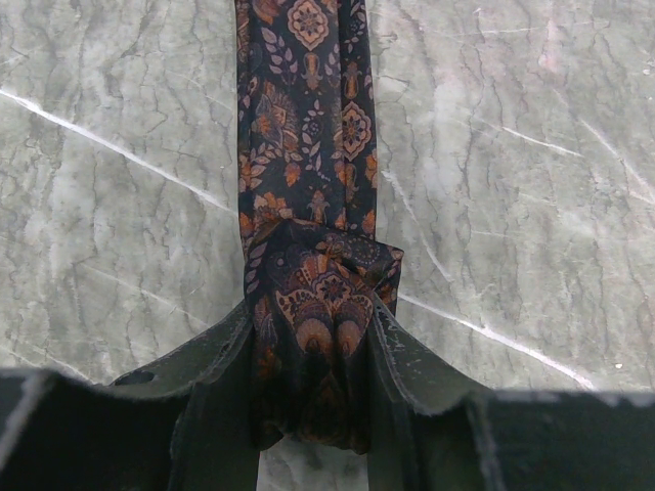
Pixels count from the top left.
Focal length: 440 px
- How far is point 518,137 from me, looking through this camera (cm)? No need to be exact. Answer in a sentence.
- Its depth is about 17 centimeters.
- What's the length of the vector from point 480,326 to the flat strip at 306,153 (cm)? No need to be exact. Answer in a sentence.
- I get 9 centimeters.
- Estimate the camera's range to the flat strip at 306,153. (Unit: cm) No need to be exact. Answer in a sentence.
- It's roughly 15 centimeters from the lens.
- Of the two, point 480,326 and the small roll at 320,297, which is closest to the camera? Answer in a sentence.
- The closer one is the small roll at 320,297.
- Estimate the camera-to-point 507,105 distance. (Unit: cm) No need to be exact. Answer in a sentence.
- It's about 17 centimeters away.
